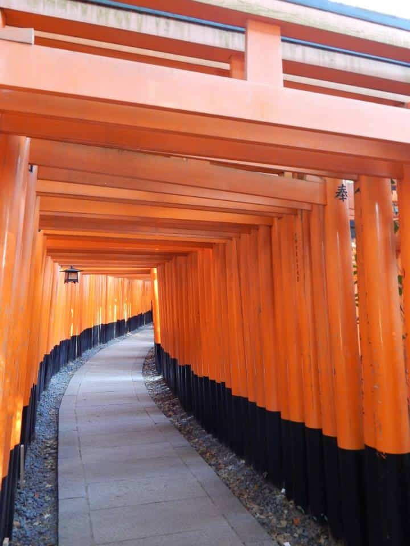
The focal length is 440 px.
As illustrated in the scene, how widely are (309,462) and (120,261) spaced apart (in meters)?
5.90

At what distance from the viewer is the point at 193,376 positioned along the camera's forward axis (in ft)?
25.5

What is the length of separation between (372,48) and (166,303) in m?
7.99

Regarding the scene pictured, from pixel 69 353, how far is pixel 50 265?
6381 millimetres

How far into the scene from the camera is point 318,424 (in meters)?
3.88

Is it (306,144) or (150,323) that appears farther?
(150,323)

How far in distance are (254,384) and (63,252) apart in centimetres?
408

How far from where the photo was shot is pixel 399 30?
2467 mm

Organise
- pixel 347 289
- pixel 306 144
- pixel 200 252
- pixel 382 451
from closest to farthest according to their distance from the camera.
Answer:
1. pixel 306 144
2. pixel 382 451
3. pixel 347 289
4. pixel 200 252

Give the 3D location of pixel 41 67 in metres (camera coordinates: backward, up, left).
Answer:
(-1.66, 0.77, 0.62)

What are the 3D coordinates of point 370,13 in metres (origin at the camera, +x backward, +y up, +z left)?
(-2.39, 1.41, -0.90)

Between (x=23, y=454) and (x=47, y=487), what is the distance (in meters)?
0.44

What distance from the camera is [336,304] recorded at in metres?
3.57

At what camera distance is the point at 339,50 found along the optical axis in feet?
8.92

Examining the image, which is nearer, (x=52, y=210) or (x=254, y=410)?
(x=52, y=210)

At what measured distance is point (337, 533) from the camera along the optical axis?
3.51 m

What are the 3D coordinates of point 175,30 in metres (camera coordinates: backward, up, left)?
(-2.41, 1.33, 0.16)

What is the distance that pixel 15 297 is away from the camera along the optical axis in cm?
293

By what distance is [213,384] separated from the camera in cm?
661

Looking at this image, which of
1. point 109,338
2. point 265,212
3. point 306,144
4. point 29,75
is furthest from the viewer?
point 109,338

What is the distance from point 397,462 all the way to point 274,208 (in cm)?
234

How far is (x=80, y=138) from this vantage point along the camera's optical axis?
231cm
